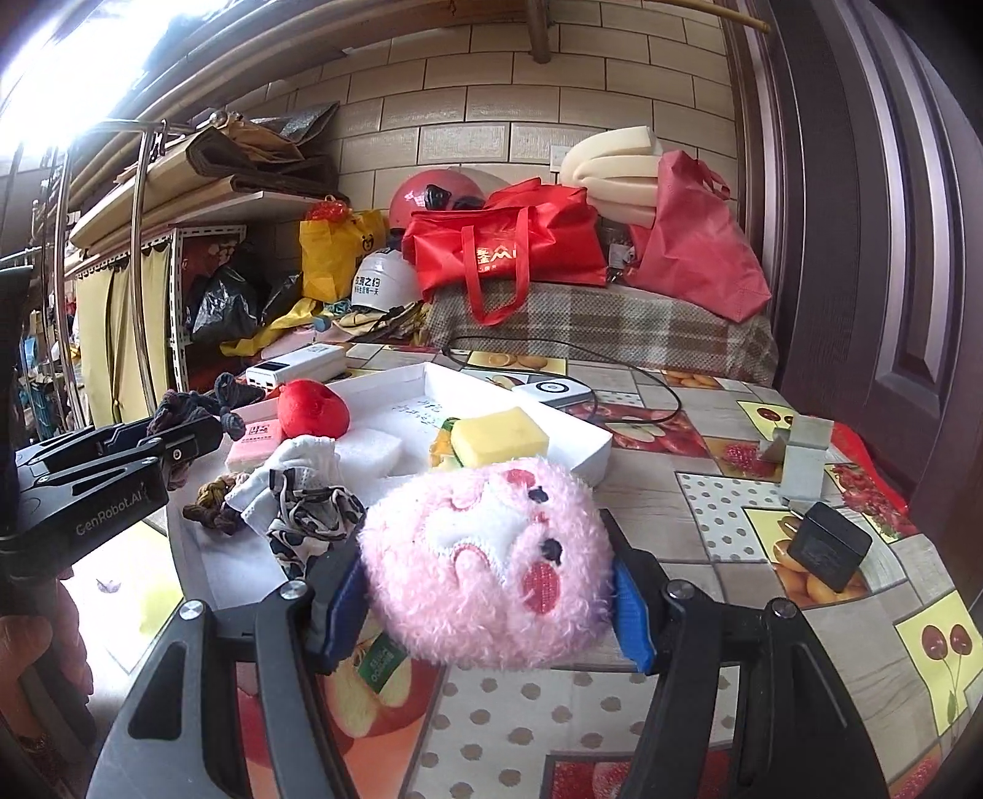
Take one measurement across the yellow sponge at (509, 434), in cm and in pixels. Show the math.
Real size ~ 6.1 cm
Opposite edges: (452, 444), (541, 429)
Size in pixels = sqrt((541 - 452)**2 + (444 - 429)**2) = 90 px
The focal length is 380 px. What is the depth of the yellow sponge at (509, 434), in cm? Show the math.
Depth = focal length * real size / size in pixels = 380 * 6.1 / 90 = 25.8 cm
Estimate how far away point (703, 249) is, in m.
0.567
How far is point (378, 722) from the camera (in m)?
0.118
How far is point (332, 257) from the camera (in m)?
0.812
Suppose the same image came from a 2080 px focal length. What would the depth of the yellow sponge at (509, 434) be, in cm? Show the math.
Depth = focal length * real size / size in pixels = 2080 * 6.1 / 90 = 141.0 cm
